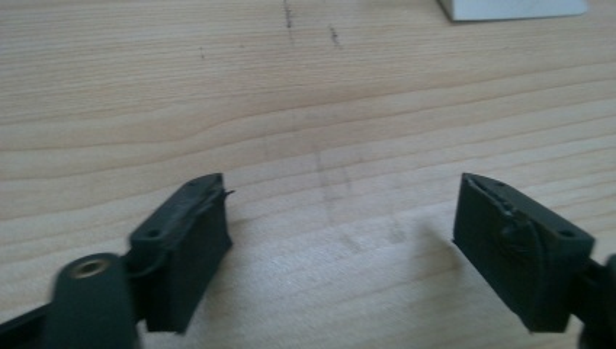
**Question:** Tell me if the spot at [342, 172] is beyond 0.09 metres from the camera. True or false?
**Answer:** True

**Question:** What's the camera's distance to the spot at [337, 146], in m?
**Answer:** 0.124 metres

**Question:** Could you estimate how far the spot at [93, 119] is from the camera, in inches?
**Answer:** 4.9 inches

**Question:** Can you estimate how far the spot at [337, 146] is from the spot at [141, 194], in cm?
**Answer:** 7.4 centimetres

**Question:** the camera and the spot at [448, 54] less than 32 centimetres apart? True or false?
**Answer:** True

